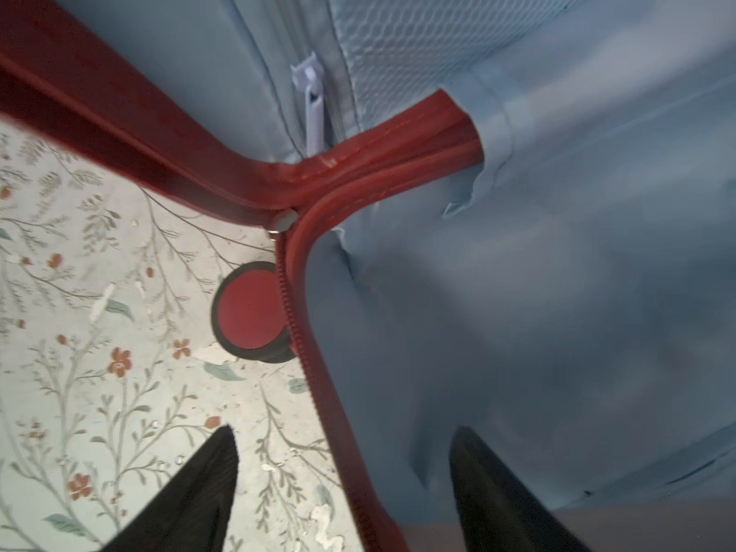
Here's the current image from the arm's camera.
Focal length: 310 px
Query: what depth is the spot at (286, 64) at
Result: 80 mm.
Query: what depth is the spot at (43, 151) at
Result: 259 mm.
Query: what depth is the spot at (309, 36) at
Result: 75 mm.
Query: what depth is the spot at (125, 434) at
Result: 210 mm.
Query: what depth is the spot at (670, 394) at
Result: 225 mm.
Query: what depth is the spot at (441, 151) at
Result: 111 mm.
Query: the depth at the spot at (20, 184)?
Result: 251 mm.
